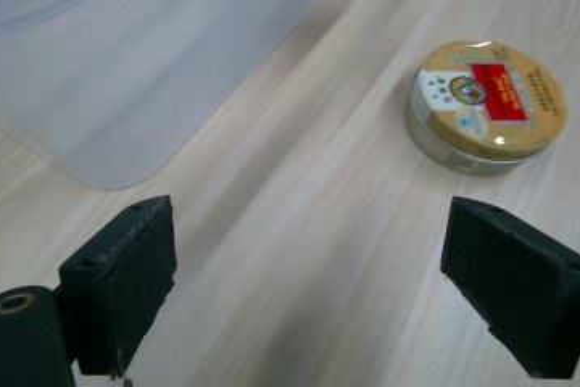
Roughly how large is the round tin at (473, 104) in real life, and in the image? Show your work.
Actual size ≈ 6.6 cm
Edges: (416, 76), (550, 143)
Apparent size = √((550 - 416)² + (143 - 76)²) = 150 px
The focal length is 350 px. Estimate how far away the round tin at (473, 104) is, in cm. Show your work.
Distance = focal length × actual size / apparent size = 350 × 6.6 / 150 = 15.4 cm
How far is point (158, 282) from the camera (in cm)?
8.3
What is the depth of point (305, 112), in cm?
18.7
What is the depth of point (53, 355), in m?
0.049
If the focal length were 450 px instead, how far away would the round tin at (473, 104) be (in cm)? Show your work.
Distance = focal length × actual size / apparent size = 450 × 6.6 / 150 = 19.8 cm
